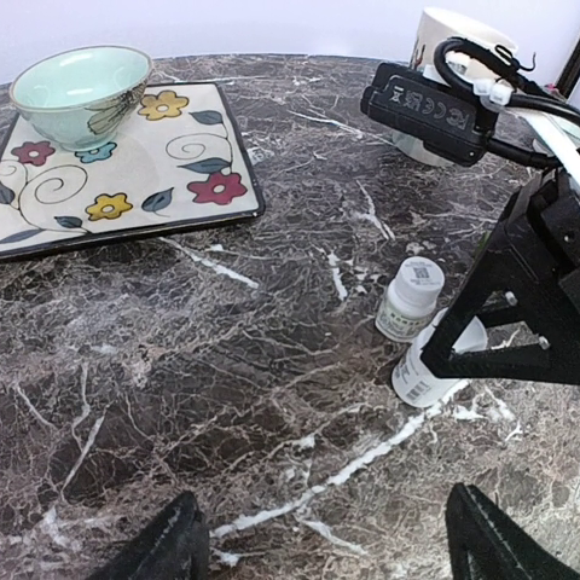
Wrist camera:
Prompt: Can I get the width of the white cap seen at [419, 280]? Reply in plain English.
Response: 0.025 m, roughly.

Prompt: Based on this photo, what's the distance between the teal bowl seen at [76, 96] and the bottle seen at [409, 305]? Reply in plain English.
Response: Around 0.320 m.

